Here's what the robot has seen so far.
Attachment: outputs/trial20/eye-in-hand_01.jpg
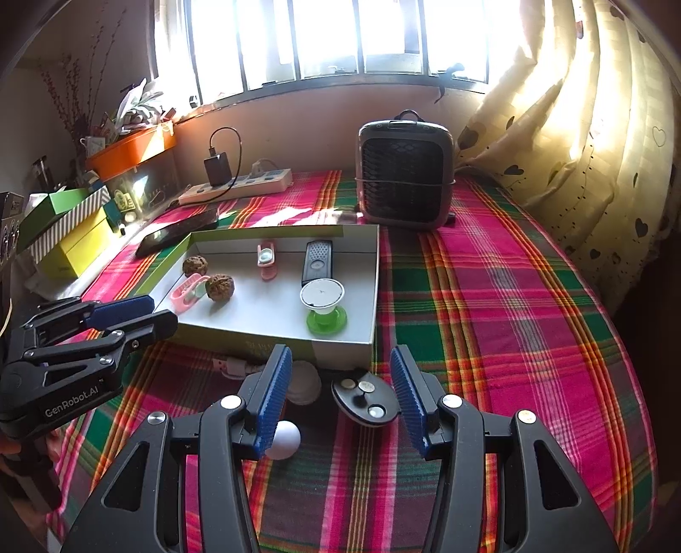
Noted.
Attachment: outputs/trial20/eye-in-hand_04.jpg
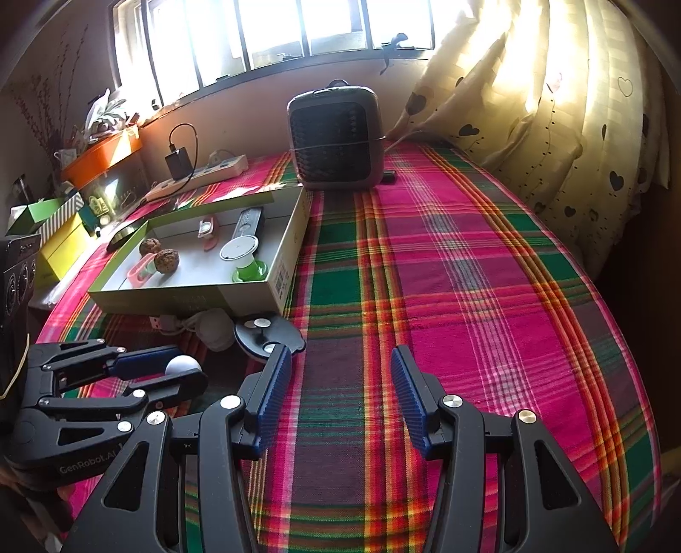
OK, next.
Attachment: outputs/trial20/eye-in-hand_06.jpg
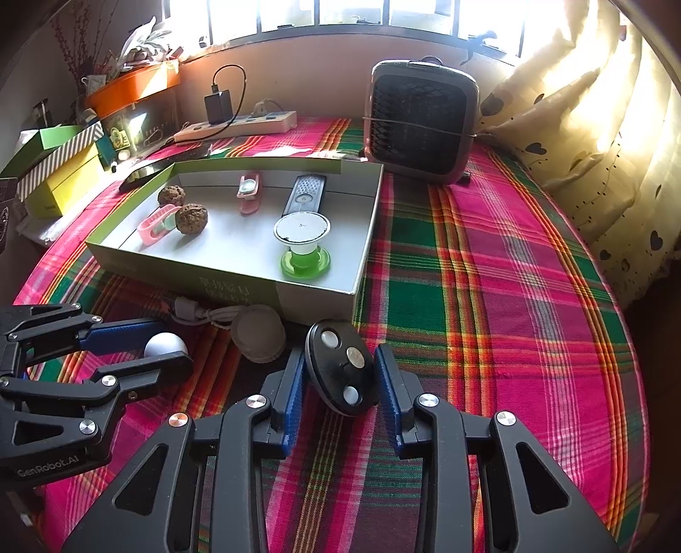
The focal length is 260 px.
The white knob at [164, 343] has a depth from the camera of 10.9 cm.
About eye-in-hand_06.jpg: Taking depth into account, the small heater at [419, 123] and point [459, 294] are 17.1 cm apart.
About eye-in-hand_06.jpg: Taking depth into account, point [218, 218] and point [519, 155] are 53.1 cm apart.
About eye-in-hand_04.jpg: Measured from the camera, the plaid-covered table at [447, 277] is 19.0 cm away.
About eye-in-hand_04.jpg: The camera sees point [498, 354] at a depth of 13.7 cm.
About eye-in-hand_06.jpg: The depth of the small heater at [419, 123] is 21.1 cm.
